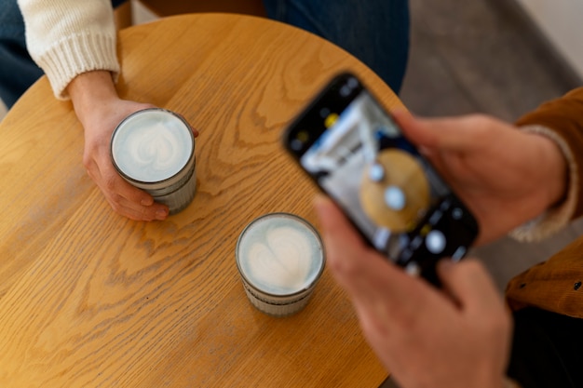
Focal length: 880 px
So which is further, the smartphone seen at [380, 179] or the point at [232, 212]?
The point at [232, 212]

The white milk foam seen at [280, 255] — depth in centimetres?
~70.6 cm

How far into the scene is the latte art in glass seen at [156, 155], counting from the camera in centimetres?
~72.9 cm

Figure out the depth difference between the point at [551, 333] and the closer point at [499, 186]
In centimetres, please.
~11.1 cm

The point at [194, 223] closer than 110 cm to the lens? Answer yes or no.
Yes

